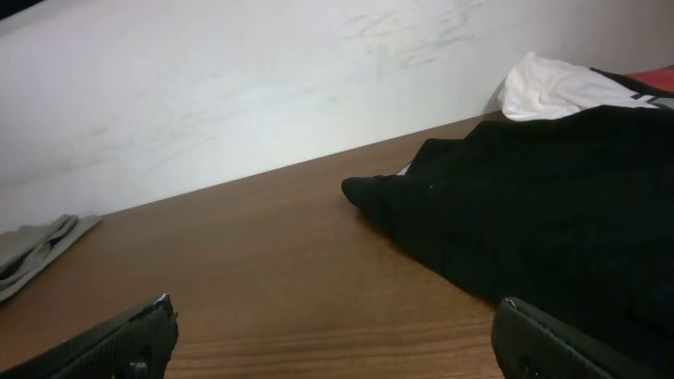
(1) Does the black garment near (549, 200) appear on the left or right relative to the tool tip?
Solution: right
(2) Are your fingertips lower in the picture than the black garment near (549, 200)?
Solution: yes
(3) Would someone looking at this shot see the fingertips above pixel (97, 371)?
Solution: yes
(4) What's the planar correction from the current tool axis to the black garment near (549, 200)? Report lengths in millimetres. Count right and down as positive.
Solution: (215, 82)
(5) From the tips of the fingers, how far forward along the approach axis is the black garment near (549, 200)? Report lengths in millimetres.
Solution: 235
